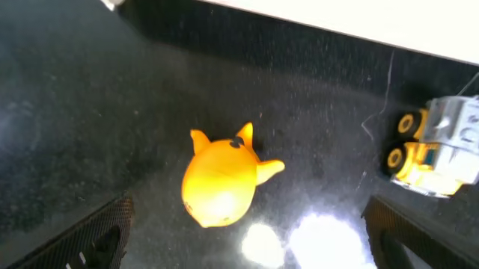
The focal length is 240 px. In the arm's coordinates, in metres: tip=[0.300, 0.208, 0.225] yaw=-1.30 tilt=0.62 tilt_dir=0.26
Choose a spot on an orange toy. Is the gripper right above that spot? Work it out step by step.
Orange toy: at (223, 183)
Where the gripper would land: (240, 200)
Offset right in the picture ~ -0.013 m
Offset up in the picture ~ 0.013 m
Picture right, in the arm's axes = (cos(yaw), sin(yaw)) = (cos(-1.30), sin(-1.30)) = (0.267, -0.964)
Picture up, in the arm's axes = (-sin(yaw), cos(yaw)) = (0.964, 0.267)
Move = offset right * picture right + offset up * picture up = -0.013 * (0.267, -0.964) + 0.013 * (0.964, 0.267) = (0.009, 0.016) m
New position = tip + move = (0.300, 0.208) + (0.009, 0.016) = (0.309, 0.224) m
Length of the move = sqrt(0.009**2 + 0.016**2) = 0.018 m
Lined up (within 0.02 m)? 0.018 < 0.02, so yes
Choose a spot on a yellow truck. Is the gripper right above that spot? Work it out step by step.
Yellow truck: at (438, 146)
Where the gripper would land: (240, 200)
Offset right in the picture ~ 0.188 m
Offset up in the picture ~ 0.052 m
Picture right, in the arm's axes = (cos(yaw), sin(yaw)) = (cos(-1.30), sin(-1.30)) = (0.267, -0.964)
Picture up, in the arm's axes = (-sin(yaw), cos(yaw)) = (0.964, 0.267)
Move = offset right * picture right + offset up * picture up = 0.188 * (0.267, -0.964) + 0.052 * (0.964, 0.267) = (0.100, -0.167) m
New position = tip + move = (0.300, 0.208) + (0.100, -0.167) = (0.400, 0.041) m
Length of the move = sqrt(0.100**2 + (-0.167)**2) = 0.195 m
Lined up (within 0.02 m)? 0.195 >= 0.02, so no
